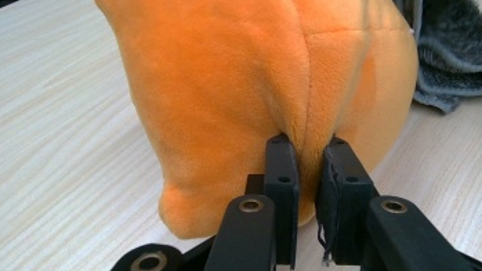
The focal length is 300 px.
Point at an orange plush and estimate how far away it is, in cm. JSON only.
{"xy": [263, 68], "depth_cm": 10.3}
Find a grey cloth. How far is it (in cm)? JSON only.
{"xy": [460, 55], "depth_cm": 19.4}
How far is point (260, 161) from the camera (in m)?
0.105
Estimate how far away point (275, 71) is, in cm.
9.8
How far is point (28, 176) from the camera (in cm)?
18.3
